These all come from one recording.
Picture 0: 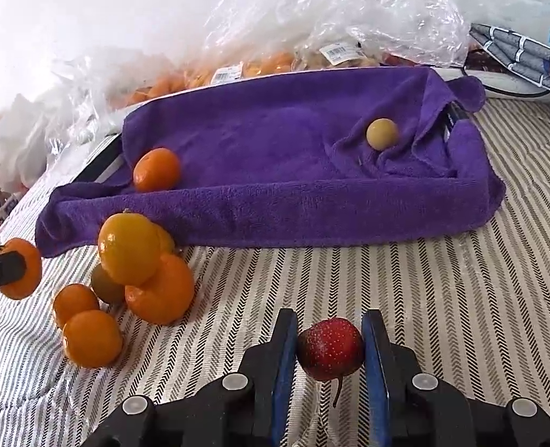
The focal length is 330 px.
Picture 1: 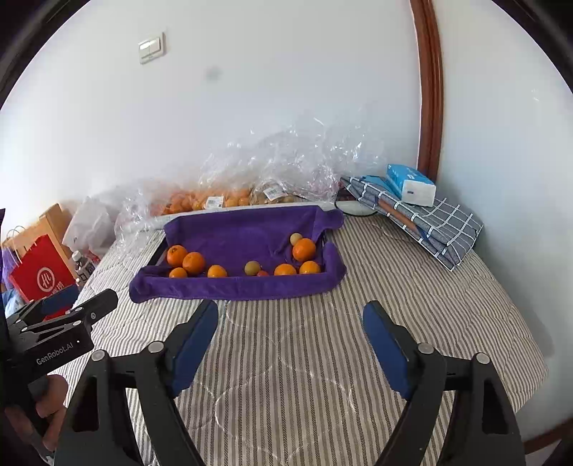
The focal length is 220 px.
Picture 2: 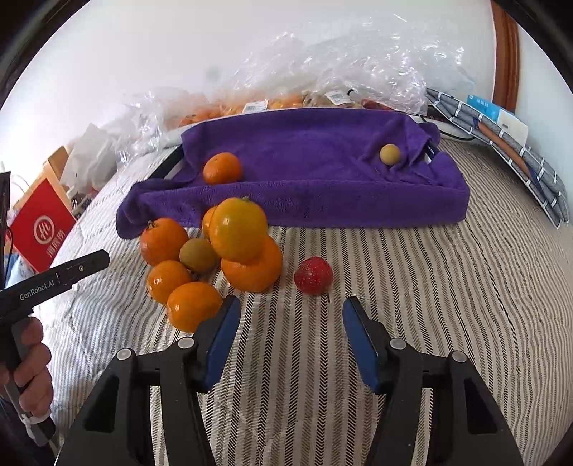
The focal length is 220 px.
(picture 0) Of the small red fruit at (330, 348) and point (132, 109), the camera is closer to the small red fruit at (330, 348).
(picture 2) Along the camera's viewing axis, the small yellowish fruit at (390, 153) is 8.1 inches out.
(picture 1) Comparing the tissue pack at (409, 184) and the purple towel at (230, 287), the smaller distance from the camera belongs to the purple towel.
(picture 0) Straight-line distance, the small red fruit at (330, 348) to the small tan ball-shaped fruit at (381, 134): 6.8 inches.
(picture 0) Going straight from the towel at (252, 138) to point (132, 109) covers 9.4 inches.
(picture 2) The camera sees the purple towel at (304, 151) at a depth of 10.1 inches.
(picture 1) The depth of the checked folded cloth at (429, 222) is 14.0 inches.
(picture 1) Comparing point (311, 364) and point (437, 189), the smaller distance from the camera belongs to point (311, 364).
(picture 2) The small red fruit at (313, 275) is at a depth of 5.1 inches.
